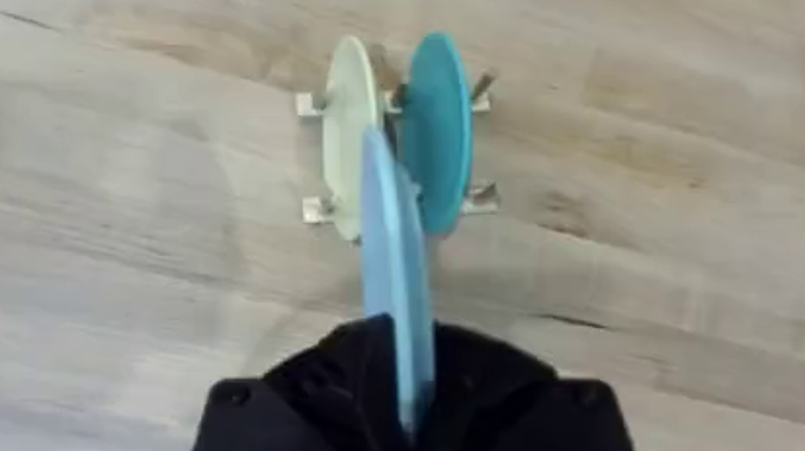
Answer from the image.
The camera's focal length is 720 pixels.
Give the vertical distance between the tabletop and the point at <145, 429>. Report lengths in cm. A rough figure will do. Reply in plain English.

It's 0 centimetres up.

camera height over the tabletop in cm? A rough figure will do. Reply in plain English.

The camera is at 47 centimetres.

